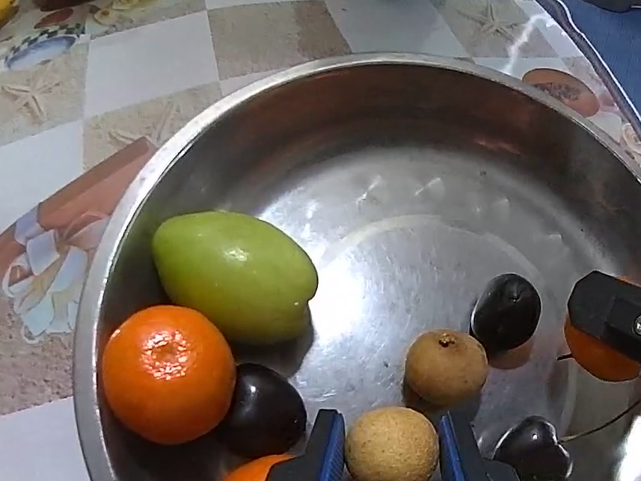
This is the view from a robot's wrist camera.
If the small tan longan at 446,363 should be pushed away from the green mango at 227,265, do the fingers go on its right or left side in the camera image? Format: JSON
Answer:
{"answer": "left"}
In the camera image, which one lacks the other on its left side: the small tan longan at 446,363 or the green mango at 227,265? Format: JSON
Answer:
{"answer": "the green mango"}
